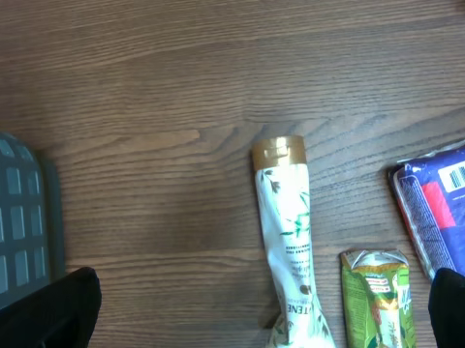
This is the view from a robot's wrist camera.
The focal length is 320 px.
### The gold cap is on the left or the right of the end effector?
right

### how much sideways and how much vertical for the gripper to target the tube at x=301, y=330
3.5 cm to the right, then 14.7 cm down

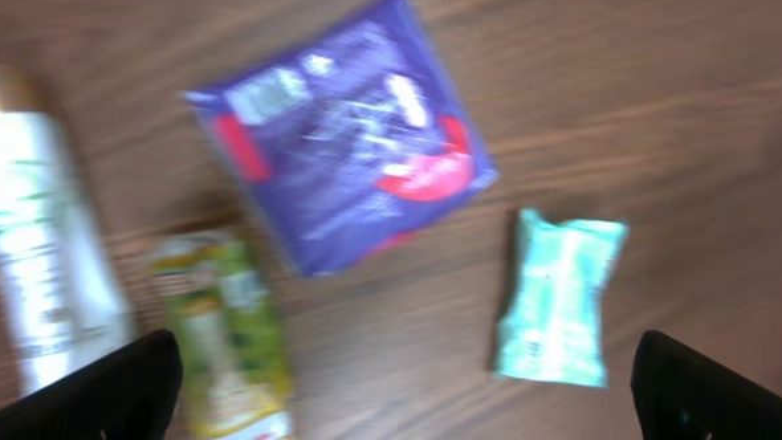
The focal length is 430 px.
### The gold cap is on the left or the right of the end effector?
left

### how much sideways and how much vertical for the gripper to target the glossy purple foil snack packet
3.1 cm to the left, then 0.7 cm up

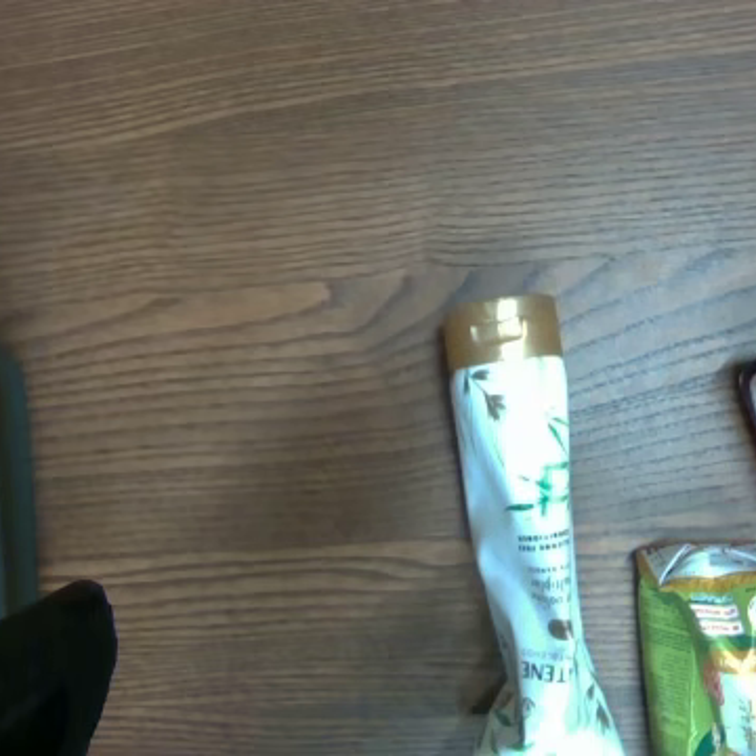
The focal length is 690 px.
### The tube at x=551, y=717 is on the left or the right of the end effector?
right

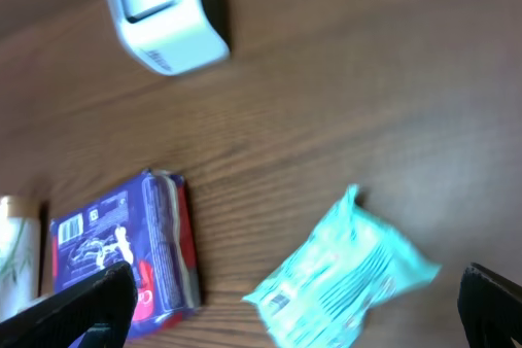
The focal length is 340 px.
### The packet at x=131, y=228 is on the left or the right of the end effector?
left

